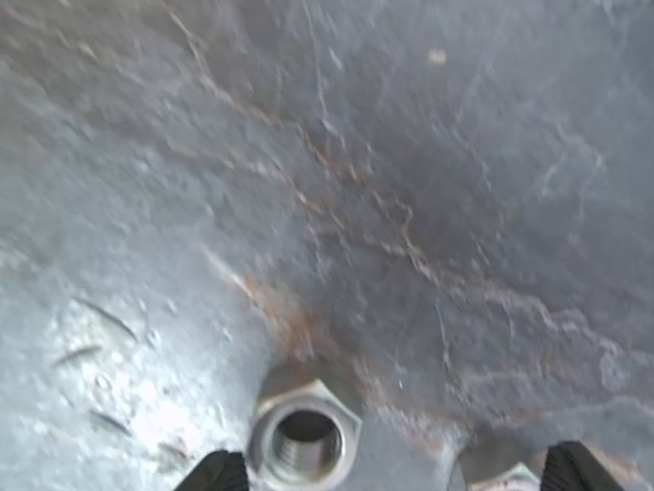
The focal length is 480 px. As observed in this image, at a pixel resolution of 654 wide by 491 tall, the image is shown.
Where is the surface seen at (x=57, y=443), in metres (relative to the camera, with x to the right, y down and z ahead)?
(-0.060, 0.042, 0.121)

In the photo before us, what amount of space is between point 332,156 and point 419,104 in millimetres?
22

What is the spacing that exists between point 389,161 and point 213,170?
0.039m

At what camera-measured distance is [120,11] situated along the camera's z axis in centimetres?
10.2

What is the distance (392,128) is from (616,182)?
0.182 feet

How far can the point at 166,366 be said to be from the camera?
11.7cm

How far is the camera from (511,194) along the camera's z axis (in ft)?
0.348

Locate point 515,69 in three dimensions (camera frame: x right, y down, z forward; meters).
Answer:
(0.043, -0.037, 0.101)

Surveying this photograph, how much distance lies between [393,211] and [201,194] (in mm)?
42

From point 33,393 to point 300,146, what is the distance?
7.9 centimetres

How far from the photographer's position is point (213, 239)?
0.111 meters

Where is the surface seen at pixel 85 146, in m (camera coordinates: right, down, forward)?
(-0.050, -0.020, 0.107)

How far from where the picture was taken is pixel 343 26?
0.101 meters

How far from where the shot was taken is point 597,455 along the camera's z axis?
0.390 feet

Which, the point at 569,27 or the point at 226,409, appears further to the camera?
the point at 226,409

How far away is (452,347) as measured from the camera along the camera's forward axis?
0.114 metres

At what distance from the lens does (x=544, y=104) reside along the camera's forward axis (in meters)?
0.102

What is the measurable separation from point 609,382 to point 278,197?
93mm

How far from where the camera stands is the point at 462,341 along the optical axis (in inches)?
4.47
